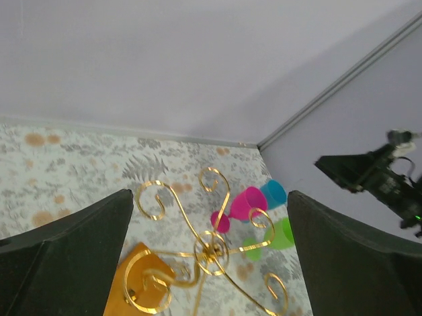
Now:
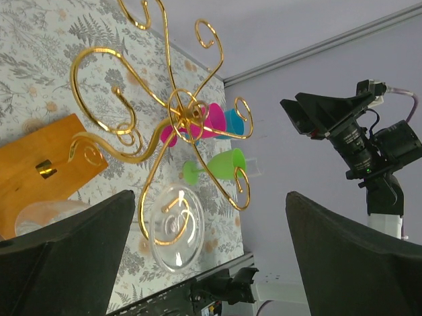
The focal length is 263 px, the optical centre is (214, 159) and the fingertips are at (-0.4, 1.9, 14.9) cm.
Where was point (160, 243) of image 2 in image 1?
out of view
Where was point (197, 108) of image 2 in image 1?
[216, 246]
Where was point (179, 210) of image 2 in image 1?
out of view
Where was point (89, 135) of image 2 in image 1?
[153, 271]
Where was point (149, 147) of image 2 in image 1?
[195, 274]
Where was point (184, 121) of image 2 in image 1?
[211, 257]
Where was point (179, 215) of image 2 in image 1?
out of view
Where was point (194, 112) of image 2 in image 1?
[215, 250]
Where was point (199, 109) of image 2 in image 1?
[218, 247]
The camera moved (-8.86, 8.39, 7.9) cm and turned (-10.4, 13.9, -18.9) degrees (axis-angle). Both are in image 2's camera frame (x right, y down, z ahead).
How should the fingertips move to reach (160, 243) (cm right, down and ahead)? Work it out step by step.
Same point in image 1: out of view, so can't triangulate
Depth ≈ 19.1 cm
Right of the camera = (x − centre x) × depth ÷ focal length = (160 − 214) × 19.1 ÷ 263 = -3.9 cm
Down from the camera = (y − centre y) × depth ÷ focal length = (243 − 159) × 19.1 ÷ 263 = 6.1 cm
From the fingertips = (right, down, depth) − fingertips = (-3.9, 6.1, 19.1) − (-0.4, 1.9, 14.9) = (-3.5, 4.2, 4.2) cm
Between the fingers? no
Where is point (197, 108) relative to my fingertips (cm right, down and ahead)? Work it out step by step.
Same point in image 1: (216, 246)
Lens distortion: small
With the camera's turn undone = (216, 246) rotated by (10.4, -13.9, 18.9) degrees = (132, 184)
Parallax in y = 184 − 108 = 76 px
Pixels from centre = 184 − 159 = 25 px
Depth = (focal length × move down − pixels from centre × move ahead) ÷ parallax = (263 × 8.39 − 25 × 7.9) ÷ 76 = (2206.57 − 197.5) ÷ 76 = 2009.07 ÷ 76 = 26.4 cm
Right of the camera = (x − centre x) × depth ÷ focal length = (197 − 214) × 26.4 ÷ 263 = -1.7 cm
Down from the camera = (y − centre y) × depth ÷ focal length = (108 − 159) × 26.4 ÷ 263 = -5.1 cm
From the fingertips = (right, down, depth) − fingertips = (-1.7, -5.1, 26.4) − (-0.4, 1.9, 14.9) = (-1.3, -7.0, 11.5) cm
Between the fingers? no
